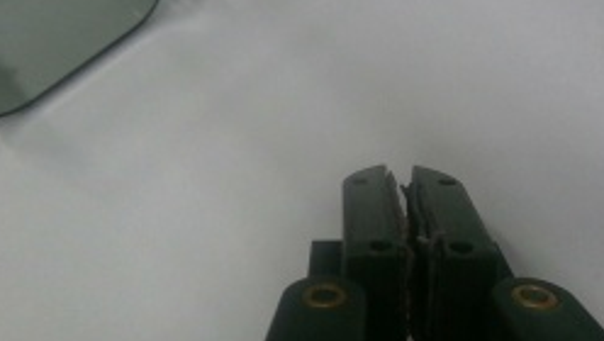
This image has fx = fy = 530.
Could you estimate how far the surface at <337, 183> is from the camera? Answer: The surface at <337, 183> has a depth from the camera of 122 millimeters.
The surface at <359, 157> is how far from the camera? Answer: The surface at <359, 157> has a depth from the camera of 124 millimeters.
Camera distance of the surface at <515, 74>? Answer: The distance between the lens and the surface at <515, 74> is 130 millimeters.
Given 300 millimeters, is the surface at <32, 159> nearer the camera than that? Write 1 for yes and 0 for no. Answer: 1
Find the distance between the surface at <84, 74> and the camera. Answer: Seen from the camera, the surface at <84, 74> lies at a depth of 140 millimeters.
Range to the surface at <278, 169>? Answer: The surface at <278, 169> appears at a camera distance of 125 millimeters.
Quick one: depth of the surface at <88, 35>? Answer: The camera is separated from the surface at <88, 35> by 143 millimeters.
